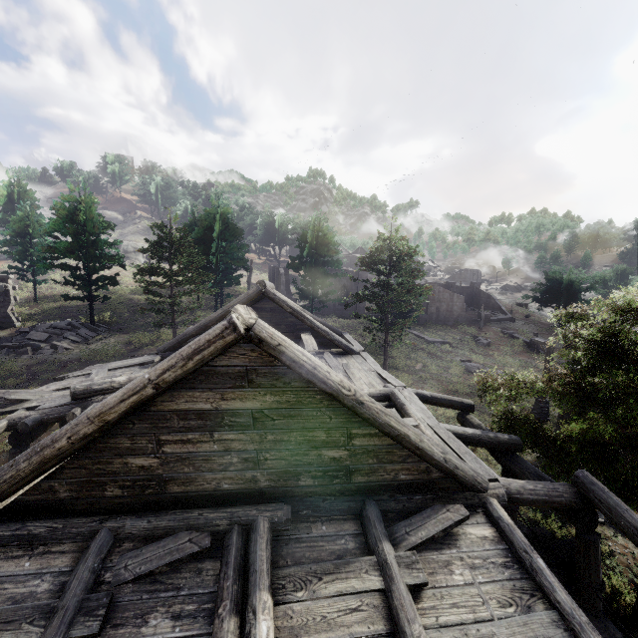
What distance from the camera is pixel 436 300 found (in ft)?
151

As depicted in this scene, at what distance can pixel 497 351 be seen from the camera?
38.5m

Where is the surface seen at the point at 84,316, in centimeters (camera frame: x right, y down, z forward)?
(-2116, -22, 2875)

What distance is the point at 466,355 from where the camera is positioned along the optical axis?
33.0 meters

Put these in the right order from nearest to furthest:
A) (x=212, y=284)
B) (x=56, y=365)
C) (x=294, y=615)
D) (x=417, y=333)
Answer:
1. (x=294, y=615)
2. (x=56, y=365)
3. (x=212, y=284)
4. (x=417, y=333)

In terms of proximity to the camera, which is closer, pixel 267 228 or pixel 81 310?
pixel 81 310

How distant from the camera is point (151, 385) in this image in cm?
461

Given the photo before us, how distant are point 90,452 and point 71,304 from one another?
3470 cm

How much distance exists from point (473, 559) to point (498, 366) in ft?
101

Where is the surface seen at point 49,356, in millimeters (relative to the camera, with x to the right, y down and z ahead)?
(-18082, 2507, 21391)

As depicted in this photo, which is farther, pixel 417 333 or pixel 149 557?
pixel 417 333

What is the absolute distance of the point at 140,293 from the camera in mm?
38688

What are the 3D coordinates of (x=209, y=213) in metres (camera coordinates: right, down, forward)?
(-10.74, -10.35, 31.39)

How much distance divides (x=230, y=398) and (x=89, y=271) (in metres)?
26.7

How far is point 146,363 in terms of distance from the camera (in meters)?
11.9

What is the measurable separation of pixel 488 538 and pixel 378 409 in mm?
2745

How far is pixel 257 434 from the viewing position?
5078 mm

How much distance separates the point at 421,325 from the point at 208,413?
43961mm

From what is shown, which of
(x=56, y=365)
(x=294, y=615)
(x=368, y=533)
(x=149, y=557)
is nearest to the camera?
(x=294, y=615)

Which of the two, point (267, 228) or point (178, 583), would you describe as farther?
point (267, 228)

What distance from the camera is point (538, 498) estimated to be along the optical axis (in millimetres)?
6117

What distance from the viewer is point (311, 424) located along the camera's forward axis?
517 cm

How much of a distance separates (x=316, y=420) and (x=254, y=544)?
1.92 m
